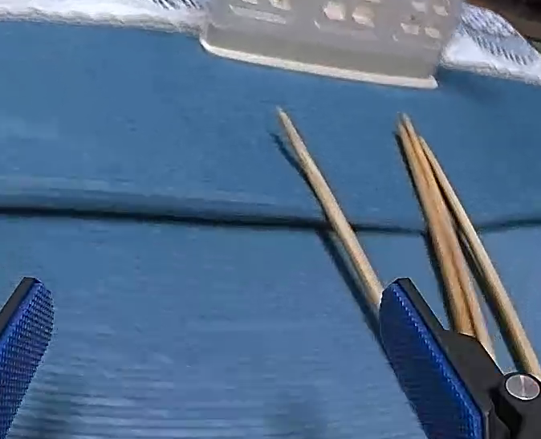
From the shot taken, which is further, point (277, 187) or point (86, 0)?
point (86, 0)

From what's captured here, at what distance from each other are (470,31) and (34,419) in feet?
1.788

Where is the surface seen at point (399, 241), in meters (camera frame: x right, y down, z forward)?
(0.070, 0.013, 0.263)

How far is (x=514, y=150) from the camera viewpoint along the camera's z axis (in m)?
0.343

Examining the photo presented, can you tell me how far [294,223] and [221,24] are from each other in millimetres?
164

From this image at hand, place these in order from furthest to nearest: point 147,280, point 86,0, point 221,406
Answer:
point 86,0, point 147,280, point 221,406

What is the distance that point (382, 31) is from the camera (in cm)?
33.5

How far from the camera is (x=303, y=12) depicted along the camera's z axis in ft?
1.049

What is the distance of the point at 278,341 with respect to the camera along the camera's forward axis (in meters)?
0.207

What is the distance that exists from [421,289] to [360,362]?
0.057 m

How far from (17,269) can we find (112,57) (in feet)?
0.575

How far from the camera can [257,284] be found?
0.225 m

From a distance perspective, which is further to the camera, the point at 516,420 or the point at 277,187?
the point at 277,187

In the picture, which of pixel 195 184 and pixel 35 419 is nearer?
pixel 35 419

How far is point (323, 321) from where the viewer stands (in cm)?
21.9

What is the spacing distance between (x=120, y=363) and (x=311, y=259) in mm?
104

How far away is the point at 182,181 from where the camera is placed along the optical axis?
24.2cm

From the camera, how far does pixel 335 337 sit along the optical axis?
21.5 centimetres

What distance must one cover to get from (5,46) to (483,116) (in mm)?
368

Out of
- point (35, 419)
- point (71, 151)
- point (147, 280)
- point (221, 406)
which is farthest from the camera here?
point (71, 151)

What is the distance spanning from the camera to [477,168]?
12.39 inches

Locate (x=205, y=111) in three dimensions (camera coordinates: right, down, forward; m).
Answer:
(-0.038, -0.064, 0.290)

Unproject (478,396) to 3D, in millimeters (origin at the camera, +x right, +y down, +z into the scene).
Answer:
(38, 33, 80)
